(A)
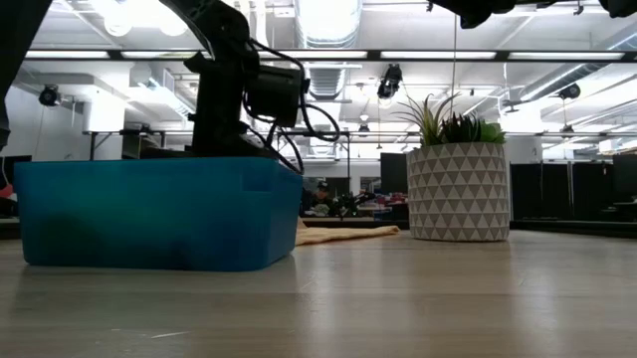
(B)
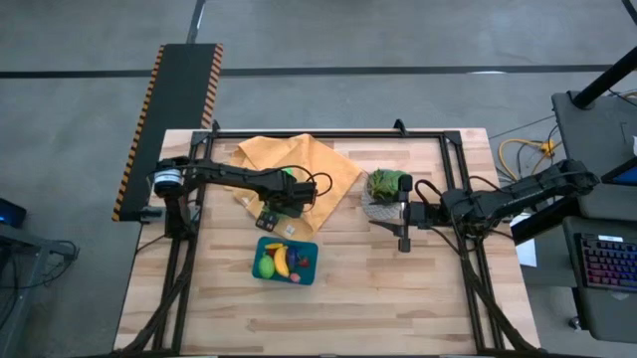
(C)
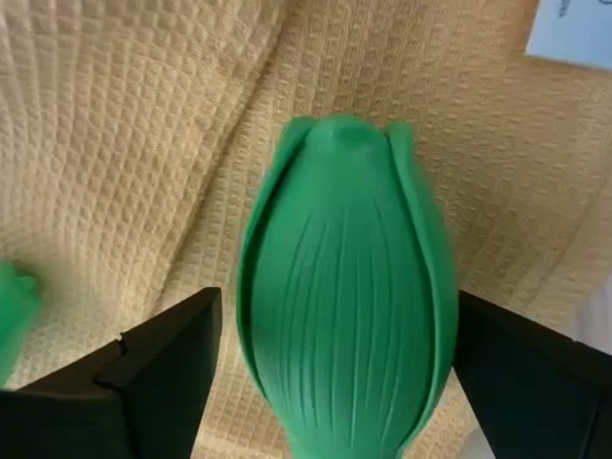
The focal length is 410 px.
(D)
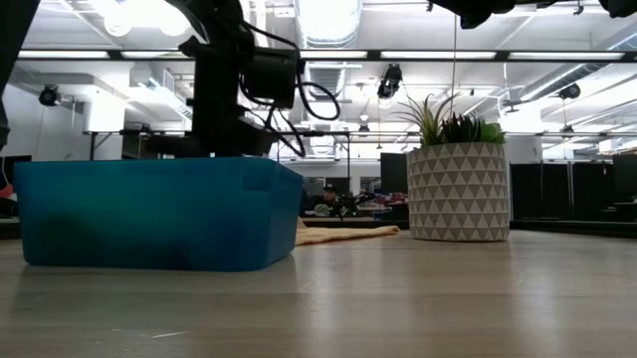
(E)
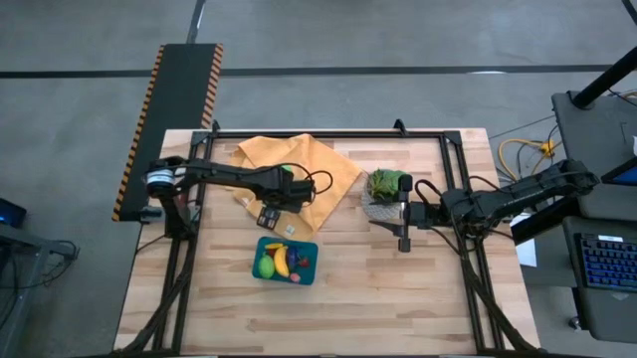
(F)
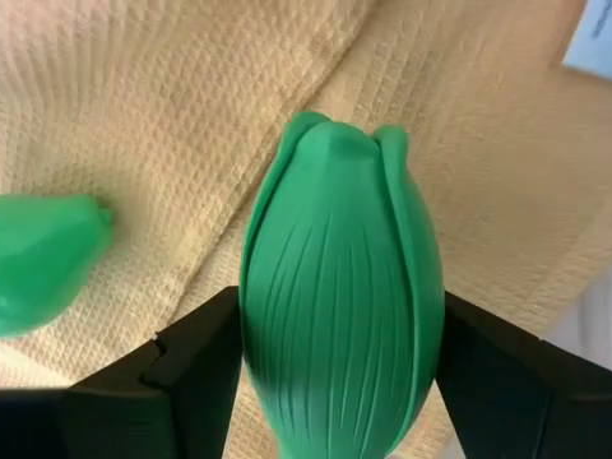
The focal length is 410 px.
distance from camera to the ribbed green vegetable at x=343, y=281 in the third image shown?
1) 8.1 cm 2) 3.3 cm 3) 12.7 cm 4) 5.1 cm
1

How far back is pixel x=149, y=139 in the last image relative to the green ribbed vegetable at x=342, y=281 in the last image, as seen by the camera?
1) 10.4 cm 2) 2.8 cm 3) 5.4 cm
3

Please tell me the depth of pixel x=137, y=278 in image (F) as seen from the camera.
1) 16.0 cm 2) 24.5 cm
1

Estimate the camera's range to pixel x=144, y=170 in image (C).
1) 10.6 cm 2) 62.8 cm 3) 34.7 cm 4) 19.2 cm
1

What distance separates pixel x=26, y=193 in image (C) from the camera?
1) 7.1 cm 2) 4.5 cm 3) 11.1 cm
3

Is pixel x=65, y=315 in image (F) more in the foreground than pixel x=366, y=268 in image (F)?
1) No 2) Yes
1

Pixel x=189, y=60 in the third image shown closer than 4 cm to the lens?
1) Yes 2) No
2

